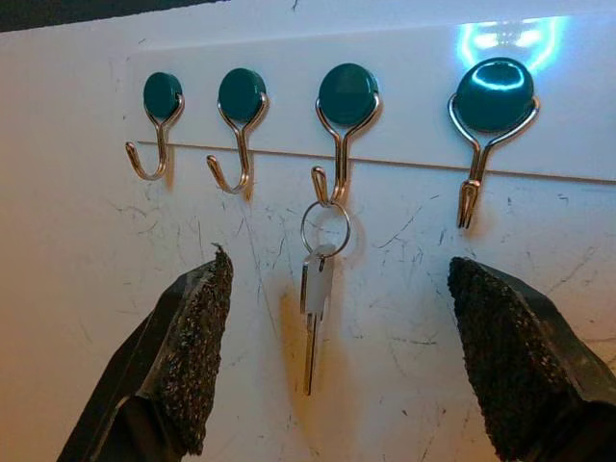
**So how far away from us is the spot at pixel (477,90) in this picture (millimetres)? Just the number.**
101

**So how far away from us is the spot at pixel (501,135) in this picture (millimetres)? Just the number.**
103

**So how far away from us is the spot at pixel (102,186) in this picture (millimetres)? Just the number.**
190

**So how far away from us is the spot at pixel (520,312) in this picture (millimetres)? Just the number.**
77

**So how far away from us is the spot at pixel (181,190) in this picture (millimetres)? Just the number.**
166

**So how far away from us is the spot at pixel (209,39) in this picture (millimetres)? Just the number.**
146

